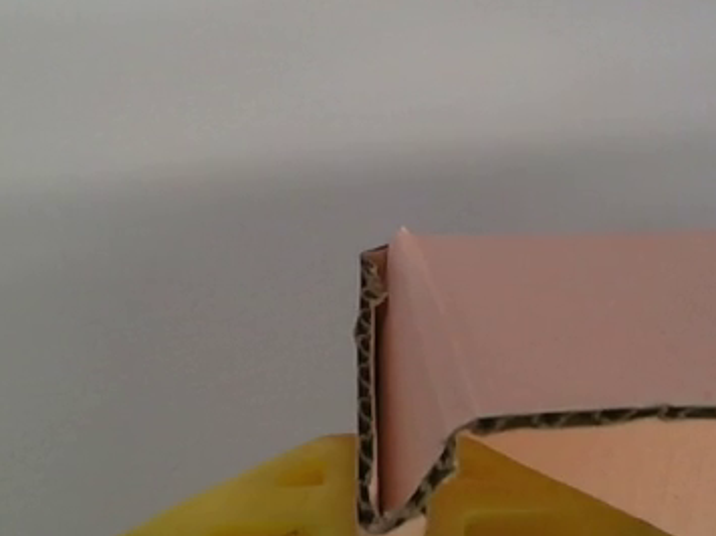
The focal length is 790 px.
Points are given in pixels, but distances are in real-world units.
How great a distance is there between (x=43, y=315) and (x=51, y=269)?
0.048 ft

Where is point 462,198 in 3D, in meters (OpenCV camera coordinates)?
(0.038, -0.026, 0.288)

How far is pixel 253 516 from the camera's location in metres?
0.075

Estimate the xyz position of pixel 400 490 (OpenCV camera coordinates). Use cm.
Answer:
(0.4, 2.1, 7.9)

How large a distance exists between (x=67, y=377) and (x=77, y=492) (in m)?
0.031

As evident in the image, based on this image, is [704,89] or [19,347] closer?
[19,347]

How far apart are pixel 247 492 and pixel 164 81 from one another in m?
0.223

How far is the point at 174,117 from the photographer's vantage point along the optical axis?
0.269 m

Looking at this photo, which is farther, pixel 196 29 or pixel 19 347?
pixel 196 29

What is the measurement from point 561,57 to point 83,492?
0.258m

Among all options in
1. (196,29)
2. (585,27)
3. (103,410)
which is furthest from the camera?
(585,27)

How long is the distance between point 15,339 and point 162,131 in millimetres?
84

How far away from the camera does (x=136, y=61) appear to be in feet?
0.905

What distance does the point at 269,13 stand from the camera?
1.002 feet

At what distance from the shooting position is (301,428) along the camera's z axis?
0.758ft

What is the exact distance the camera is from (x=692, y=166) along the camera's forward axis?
1.091 feet

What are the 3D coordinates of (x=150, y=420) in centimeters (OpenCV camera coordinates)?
(-5.6, 4.1, 22.0)

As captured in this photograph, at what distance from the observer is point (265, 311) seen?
0.245 meters

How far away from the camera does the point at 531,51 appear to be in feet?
1.110

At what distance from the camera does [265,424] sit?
0.751 ft

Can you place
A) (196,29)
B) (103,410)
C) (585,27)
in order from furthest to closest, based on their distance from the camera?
(585,27), (196,29), (103,410)

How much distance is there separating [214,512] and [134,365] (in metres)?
0.158
